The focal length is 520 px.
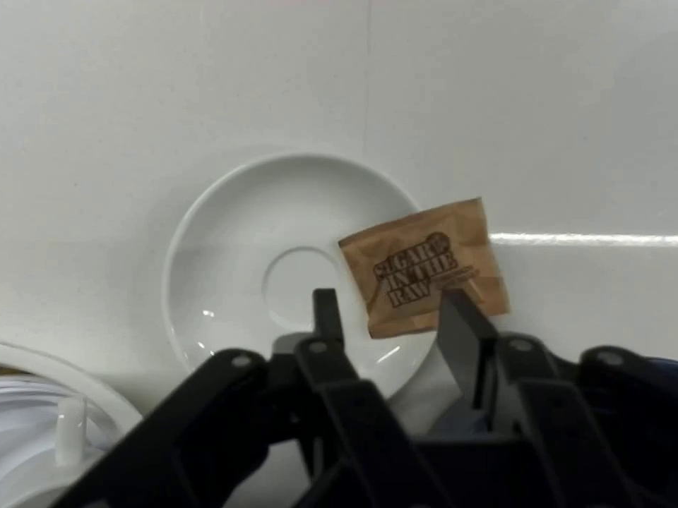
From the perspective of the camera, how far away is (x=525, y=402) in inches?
3.93

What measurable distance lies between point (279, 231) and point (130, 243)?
0.07 m

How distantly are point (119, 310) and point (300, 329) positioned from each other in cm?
8.2

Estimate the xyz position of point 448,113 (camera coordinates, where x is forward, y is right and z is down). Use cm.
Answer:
(24.7, 5.1, -6.6)

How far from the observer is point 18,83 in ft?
0.68

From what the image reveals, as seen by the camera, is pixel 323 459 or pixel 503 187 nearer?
pixel 323 459

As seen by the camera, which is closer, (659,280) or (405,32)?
(405,32)

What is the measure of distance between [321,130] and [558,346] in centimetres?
15.8

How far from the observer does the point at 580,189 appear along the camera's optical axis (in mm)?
263

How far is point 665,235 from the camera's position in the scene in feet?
0.89

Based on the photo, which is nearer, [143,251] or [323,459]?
[323,459]

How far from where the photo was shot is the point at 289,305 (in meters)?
0.23

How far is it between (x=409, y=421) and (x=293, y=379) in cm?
15.2

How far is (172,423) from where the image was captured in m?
0.10

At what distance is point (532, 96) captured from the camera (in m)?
0.25

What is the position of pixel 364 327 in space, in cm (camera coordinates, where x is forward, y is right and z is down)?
(23.8, 1.1, 3.4)

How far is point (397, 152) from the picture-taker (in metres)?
0.24

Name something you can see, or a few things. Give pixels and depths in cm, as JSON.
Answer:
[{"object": "white plate", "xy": [238, 233], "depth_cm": 22.6}, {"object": "brown sugar sachet", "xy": [429, 267], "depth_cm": 24.0}]
